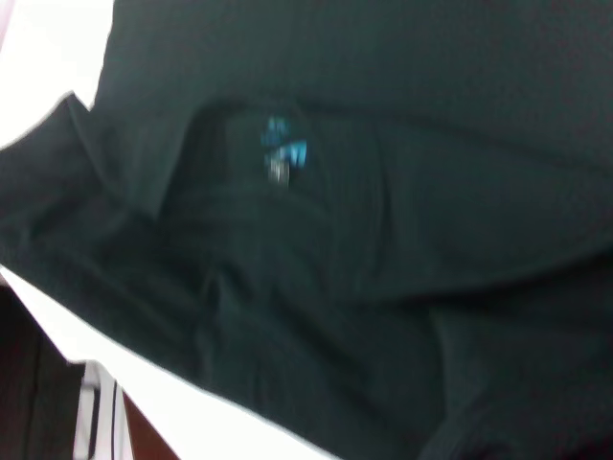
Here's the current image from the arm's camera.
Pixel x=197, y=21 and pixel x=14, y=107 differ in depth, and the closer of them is pixel x=197, y=21.
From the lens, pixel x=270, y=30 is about 39.3 centimetres away.
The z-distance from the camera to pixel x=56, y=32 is 65.3 centimetres.
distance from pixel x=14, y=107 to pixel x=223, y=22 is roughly 39.3 centimetres
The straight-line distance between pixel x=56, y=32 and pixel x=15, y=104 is 10.8 centimetres.
